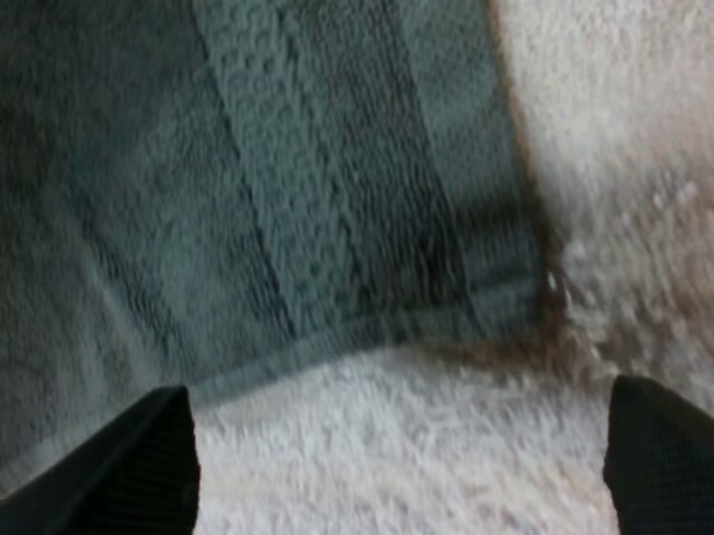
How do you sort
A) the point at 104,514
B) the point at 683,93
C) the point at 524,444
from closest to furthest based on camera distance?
the point at 104,514 < the point at 683,93 < the point at 524,444

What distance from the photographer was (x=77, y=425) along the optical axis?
0.236 m

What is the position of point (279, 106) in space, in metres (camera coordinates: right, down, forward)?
(-0.022, -0.044, 0.173)

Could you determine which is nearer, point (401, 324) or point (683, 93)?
point (683, 93)

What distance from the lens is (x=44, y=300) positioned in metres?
0.233

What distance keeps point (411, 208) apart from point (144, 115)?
8.7 centimetres

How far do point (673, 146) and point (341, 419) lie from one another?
10.2cm

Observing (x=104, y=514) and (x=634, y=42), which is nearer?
(x=104, y=514)

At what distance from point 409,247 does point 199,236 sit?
2.71 inches

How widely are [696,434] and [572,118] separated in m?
0.075

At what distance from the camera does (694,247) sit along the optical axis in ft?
0.431

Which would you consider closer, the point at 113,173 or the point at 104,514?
the point at 104,514

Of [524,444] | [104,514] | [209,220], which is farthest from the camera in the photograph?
[209,220]

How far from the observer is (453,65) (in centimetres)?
14.8

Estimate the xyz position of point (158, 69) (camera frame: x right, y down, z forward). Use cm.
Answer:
(-5.6, -5.7, 18.8)

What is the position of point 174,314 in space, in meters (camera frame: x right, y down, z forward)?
(-0.057, 0.011, 0.203)

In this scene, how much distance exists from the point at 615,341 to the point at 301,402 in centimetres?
8.4

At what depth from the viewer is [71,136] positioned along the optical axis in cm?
20.6

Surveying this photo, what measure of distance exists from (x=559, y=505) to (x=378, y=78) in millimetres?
105

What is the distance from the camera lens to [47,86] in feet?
0.663

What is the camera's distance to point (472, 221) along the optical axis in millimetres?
148

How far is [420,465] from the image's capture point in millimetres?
170

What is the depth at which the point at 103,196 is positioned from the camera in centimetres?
20.9
